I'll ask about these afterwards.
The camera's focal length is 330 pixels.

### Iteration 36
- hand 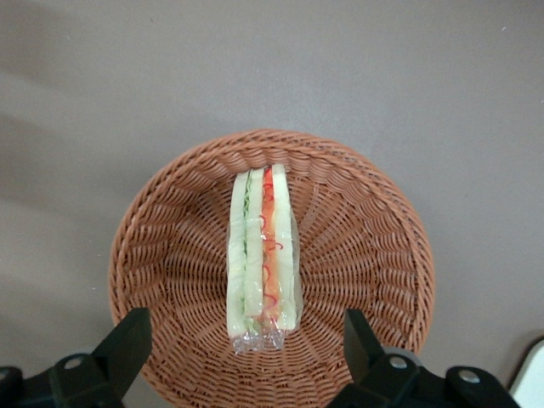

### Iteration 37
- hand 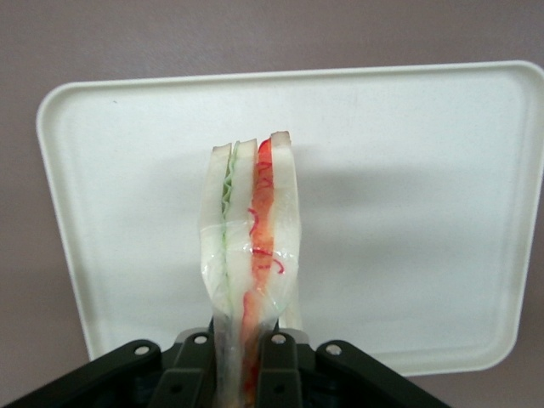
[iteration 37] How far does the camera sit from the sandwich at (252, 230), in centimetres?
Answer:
The sandwich at (252, 230) sits about 13.9cm away.
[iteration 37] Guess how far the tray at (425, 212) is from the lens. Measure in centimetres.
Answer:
27.5cm from the camera.
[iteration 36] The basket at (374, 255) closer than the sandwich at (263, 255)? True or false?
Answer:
False
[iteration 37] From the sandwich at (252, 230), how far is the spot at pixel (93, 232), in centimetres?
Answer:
Close to 18.8cm.
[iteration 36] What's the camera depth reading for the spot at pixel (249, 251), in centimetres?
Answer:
Around 24.6cm.
